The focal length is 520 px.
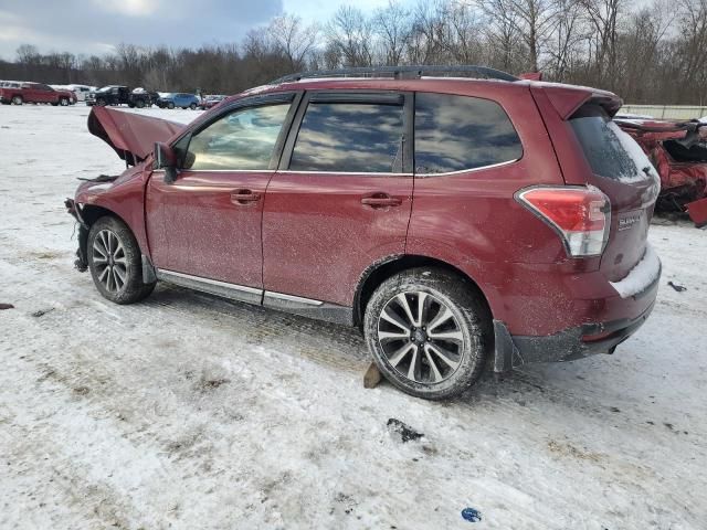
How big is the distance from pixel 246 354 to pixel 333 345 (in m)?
0.61

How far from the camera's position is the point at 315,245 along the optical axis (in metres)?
3.26

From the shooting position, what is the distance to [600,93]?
297 cm

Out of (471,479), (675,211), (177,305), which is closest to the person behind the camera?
(471,479)

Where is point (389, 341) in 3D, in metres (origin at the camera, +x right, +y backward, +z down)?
(0.21, -3.12, 0.46)

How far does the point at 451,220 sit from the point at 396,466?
1.26m

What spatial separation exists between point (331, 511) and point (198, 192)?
7.89 feet

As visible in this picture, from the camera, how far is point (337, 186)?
3.13 meters

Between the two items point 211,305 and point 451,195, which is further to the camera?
point 211,305

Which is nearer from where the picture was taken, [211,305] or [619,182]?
[619,182]

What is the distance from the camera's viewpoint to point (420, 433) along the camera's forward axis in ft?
9.04

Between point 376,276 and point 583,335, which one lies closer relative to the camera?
point 583,335

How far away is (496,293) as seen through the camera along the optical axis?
2.72 m

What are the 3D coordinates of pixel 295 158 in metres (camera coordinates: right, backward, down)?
(-0.37, -3.38, -0.69)

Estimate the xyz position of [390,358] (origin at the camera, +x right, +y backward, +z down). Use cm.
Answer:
(22, -312, 56)

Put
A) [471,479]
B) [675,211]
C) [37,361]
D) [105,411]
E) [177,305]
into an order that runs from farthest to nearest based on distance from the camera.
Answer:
1. [675,211]
2. [177,305]
3. [37,361]
4. [105,411]
5. [471,479]

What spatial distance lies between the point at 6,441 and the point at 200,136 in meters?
2.31

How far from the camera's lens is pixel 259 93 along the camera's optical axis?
363 centimetres

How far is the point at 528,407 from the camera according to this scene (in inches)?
119

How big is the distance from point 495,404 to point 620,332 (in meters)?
0.80

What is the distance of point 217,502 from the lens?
2236mm

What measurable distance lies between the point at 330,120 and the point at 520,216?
4.50ft

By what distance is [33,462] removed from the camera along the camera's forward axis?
245cm
